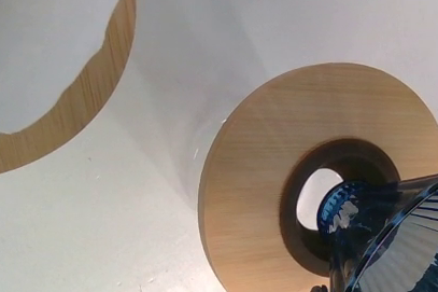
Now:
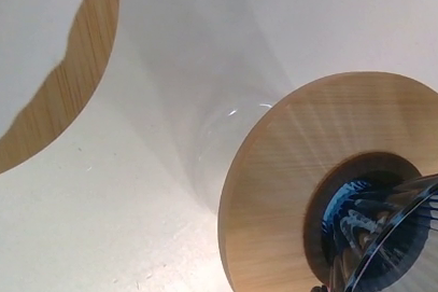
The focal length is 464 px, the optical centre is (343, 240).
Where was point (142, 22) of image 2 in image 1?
[149, 41]
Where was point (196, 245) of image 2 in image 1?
[196, 250]
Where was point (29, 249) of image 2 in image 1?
[39, 252]
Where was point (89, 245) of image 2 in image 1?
[95, 249]
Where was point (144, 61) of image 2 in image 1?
[150, 77]
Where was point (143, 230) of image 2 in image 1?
[147, 235]
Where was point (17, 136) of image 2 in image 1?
[44, 131]
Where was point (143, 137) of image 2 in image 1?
[148, 147]
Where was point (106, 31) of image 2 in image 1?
[123, 41]
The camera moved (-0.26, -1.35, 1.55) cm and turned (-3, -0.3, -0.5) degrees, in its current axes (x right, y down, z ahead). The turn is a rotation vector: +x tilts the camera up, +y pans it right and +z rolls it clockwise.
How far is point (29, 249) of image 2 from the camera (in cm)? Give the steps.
Match in image 1: (39, 252)
Lens distortion: small
Without the rotation = (39, 252) rotated by (3, 0.3, 0.5) degrees = (42, 225)
Disparity in y = 225 - 249 = -24 px
Pixels from centre = 225 - 240 = -15 px
Depth = (focal length * move down - pixels from centre * move ahead) / disparity = (464 * (-1.35) - (-15) * 1.55) / (-24) = (-626.4 - (-23.25)) / (-24) = -603.15 / (-24) = 25.1 cm
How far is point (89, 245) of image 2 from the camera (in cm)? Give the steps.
Match in image 1: (95, 249)
Lens distortion: small
Without the rotation = (95, 249) rotated by (3, 0.3, 0.5) degrees = (98, 223)
Disparity in y = 223 - 245 = -22 px
Pixels from centre = 223 - 240 = -17 px
Depth = (focal length * move down - pixels from centre * move ahead) / disparity = (464 * (-1.35) - (-17) * 1.55) / (-22) = (-626.4 - (-26.35)) / (-22) = -600.05 / (-22) = 27.3 cm
